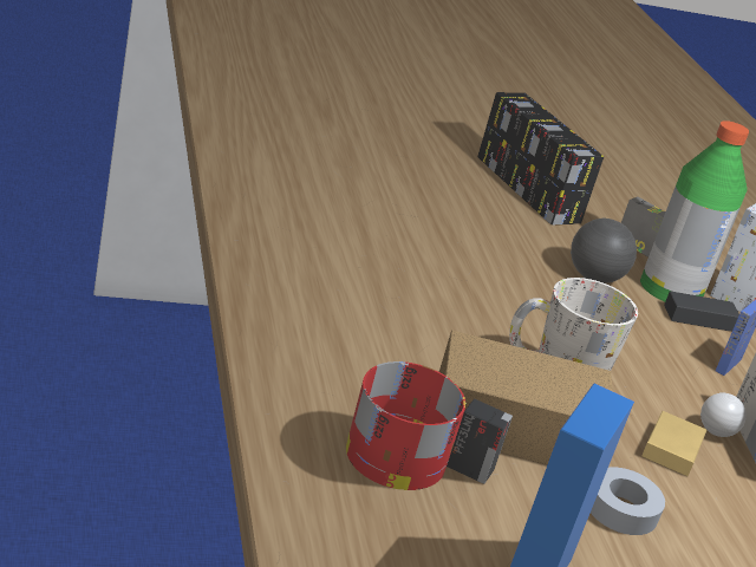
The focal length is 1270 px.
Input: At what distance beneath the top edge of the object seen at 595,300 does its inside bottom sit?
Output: 8.7 cm
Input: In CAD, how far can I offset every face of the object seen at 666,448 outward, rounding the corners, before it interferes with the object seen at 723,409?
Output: 1.1 cm
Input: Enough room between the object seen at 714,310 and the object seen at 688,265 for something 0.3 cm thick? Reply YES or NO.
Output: YES
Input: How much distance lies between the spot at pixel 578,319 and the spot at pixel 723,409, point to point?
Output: 16.1 cm
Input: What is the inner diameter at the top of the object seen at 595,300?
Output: 7.2 cm
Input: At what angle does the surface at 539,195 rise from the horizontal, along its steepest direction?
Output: 90°
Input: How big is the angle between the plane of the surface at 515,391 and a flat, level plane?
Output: 0°
